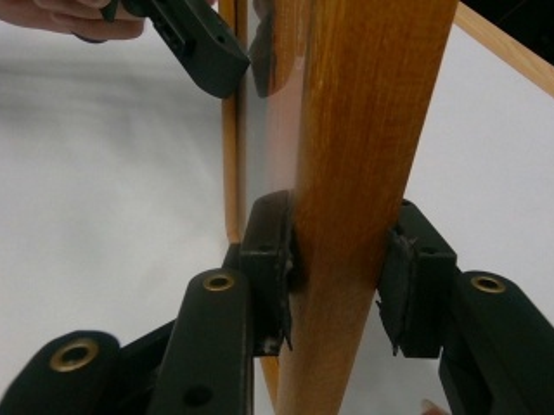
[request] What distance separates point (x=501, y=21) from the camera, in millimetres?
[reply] Around 1286 mm.
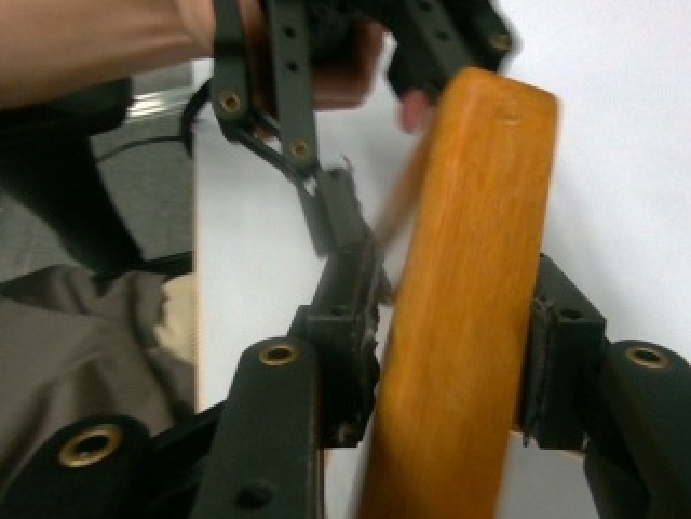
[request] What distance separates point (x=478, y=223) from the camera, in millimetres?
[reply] Around 83 mm.
